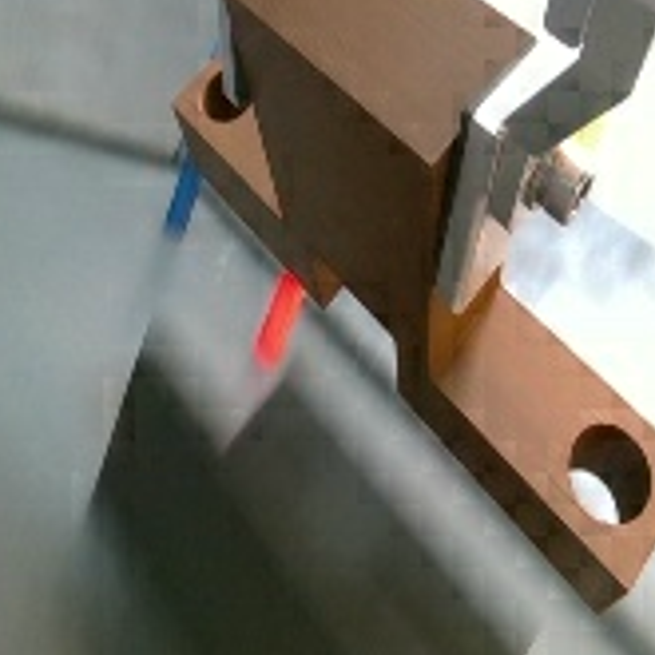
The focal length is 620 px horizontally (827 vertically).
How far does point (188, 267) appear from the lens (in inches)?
15.49

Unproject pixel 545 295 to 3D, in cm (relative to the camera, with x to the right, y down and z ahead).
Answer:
(14.8, -1.6, 42.5)

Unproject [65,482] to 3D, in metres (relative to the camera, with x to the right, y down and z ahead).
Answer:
(-0.087, 0.039, 0.207)

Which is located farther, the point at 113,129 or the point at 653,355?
the point at 113,129

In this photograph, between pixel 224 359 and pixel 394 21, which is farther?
pixel 224 359

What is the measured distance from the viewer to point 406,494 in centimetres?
23.8

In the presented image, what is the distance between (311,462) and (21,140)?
28.6 centimetres

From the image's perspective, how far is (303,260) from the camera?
21.0cm

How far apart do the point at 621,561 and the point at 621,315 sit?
0.291 meters

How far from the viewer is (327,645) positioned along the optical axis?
0.191 m

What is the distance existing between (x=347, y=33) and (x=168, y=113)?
430 mm

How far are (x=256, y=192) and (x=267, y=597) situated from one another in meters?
0.096

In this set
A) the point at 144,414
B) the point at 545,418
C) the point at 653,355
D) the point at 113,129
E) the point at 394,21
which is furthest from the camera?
the point at 113,129

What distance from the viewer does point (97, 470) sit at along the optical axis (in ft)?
0.717

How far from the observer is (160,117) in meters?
0.518

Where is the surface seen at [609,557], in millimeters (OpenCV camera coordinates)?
(68, 42, 154)

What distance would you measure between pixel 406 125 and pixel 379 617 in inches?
5.45

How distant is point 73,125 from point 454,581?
371 mm

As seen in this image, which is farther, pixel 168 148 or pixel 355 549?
pixel 168 148

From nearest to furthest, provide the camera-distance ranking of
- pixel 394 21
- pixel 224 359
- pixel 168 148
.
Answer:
1. pixel 394 21
2. pixel 224 359
3. pixel 168 148

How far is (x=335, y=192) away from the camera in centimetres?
15.2

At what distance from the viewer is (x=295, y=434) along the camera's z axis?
0.800 feet

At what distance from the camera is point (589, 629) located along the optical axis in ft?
1.061
